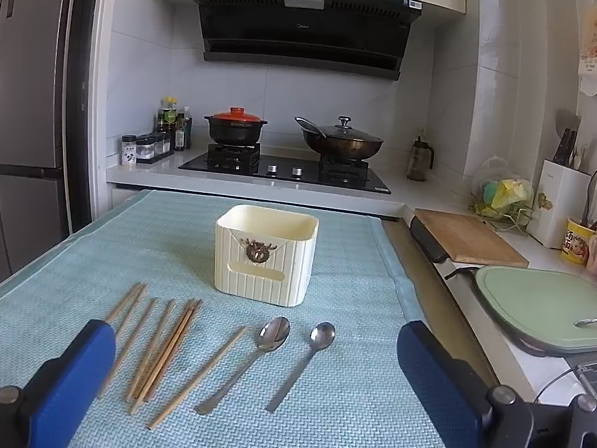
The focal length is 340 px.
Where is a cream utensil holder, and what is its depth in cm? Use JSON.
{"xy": [264, 251], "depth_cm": 53.8}
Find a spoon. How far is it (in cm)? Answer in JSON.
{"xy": [274, 334], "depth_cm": 46.8}
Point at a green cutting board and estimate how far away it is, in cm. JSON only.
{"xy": [539, 306], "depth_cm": 43.0}
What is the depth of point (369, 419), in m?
0.34
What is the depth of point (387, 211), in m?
1.03
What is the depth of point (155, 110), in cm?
146.4
